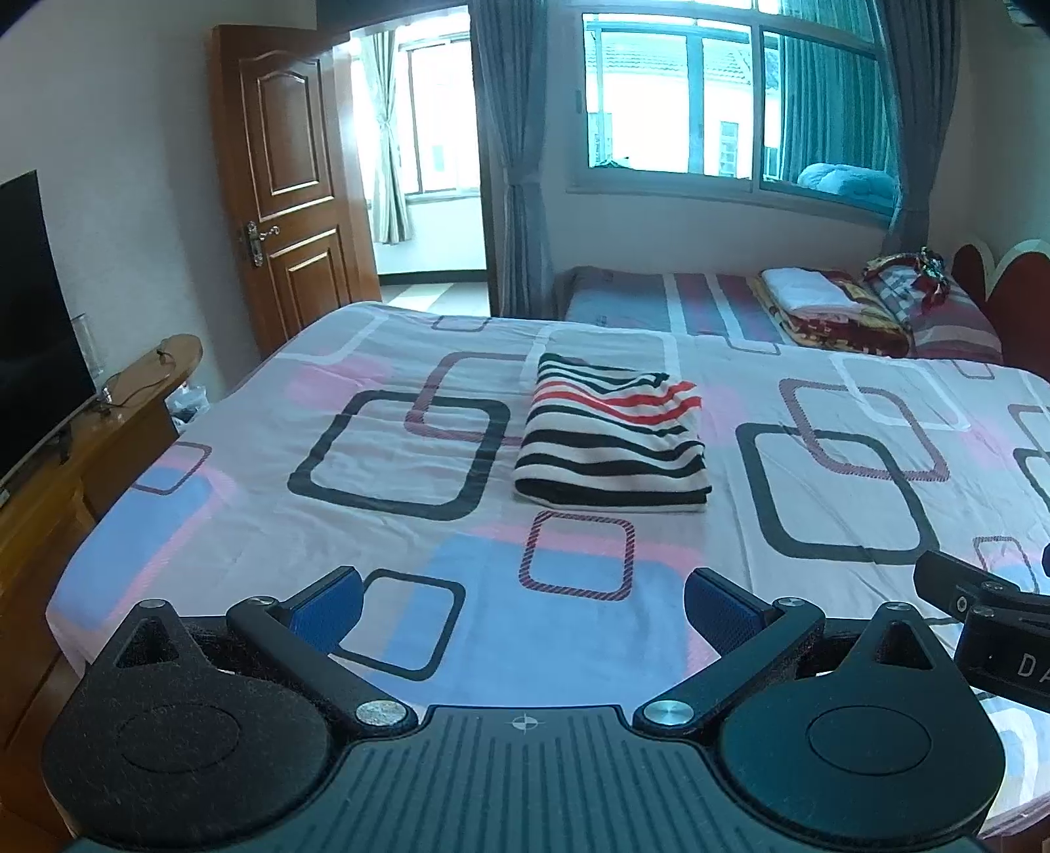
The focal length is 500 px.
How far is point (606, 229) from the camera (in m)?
2.047
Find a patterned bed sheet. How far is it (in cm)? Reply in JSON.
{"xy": [394, 525], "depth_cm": 54.3}
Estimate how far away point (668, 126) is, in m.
2.785
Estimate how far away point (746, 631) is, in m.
0.104
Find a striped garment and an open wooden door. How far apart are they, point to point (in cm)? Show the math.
Striped garment: at (613, 437), depth ~ 57.7 cm
Open wooden door: at (289, 191), depth ~ 169.5 cm
Gap in the image plane ~ 156.8 cm
Depth gap = 169.5 - 57.7 = 111.8 cm
Distance = sqrt(gap in the image plane**2 + depth gap**2) = sqrt(156.8**2 + 111.8**2) = 192.6 cm
